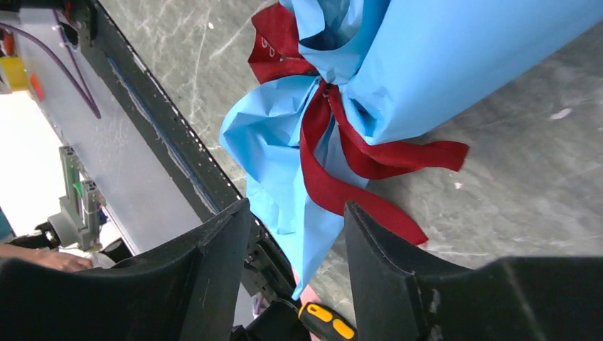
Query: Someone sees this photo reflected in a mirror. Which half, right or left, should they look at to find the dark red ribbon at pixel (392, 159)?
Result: left
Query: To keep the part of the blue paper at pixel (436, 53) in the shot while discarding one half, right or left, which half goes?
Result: left
